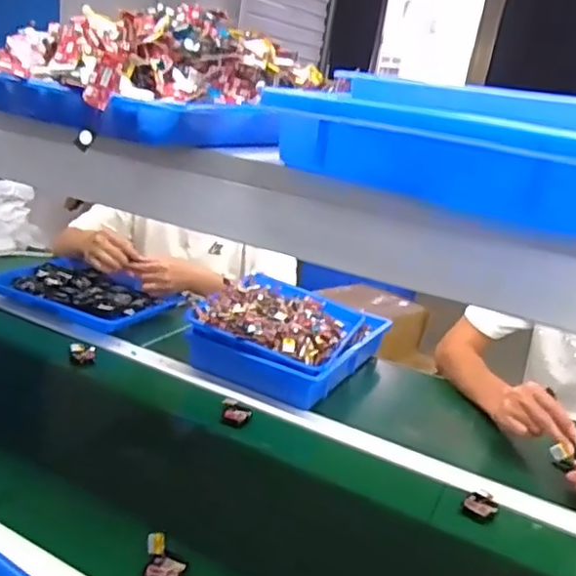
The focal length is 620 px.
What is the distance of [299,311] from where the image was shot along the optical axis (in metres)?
1.086

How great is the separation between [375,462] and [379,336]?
32.9 centimetres

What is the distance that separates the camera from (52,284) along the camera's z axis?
1135mm

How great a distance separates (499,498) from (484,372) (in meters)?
0.281

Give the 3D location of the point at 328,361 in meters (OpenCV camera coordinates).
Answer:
(0.060, 0.114, 0.950)

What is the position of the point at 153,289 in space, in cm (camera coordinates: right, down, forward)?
(-25.3, 0.5, 114.7)

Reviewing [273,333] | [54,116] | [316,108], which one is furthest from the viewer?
[273,333]

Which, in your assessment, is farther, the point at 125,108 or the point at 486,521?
the point at 486,521

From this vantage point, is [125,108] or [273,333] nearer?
[125,108]

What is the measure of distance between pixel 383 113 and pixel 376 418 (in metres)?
0.798

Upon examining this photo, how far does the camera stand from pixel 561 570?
3.594 feet

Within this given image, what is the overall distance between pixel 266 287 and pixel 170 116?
2.594 ft

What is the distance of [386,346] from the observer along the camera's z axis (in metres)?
2.612

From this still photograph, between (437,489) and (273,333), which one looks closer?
(437,489)

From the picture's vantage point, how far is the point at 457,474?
0.799 metres

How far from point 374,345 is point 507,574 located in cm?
48.9

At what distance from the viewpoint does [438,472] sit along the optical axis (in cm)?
80.8

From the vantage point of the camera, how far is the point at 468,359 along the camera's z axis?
41.66 inches

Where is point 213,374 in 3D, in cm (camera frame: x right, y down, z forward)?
(-12.0, 13.8, 97.1)

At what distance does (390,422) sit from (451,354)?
156 millimetres

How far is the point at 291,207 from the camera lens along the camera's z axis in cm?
39.1

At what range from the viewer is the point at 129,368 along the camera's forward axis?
78.59 inches

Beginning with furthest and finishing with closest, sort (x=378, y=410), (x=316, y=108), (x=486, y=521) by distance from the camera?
1. (x=378, y=410)
2. (x=486, y=521)
3. (x=316, y=108)
